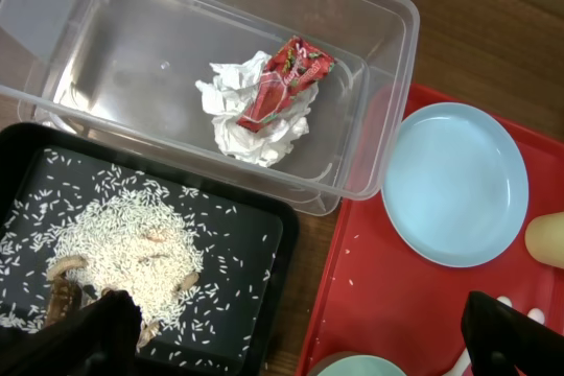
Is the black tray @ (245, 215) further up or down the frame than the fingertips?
up
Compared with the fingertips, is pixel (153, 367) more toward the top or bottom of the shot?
bottom
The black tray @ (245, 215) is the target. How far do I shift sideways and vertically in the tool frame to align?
left by 56 millimeters, then down by 103 millimeters
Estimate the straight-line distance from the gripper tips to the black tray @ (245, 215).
254 millimeters
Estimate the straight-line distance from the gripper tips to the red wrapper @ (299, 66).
296 millimeters
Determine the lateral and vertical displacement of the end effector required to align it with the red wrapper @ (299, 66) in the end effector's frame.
left by 3 millimeters, then up by 33 millimeters
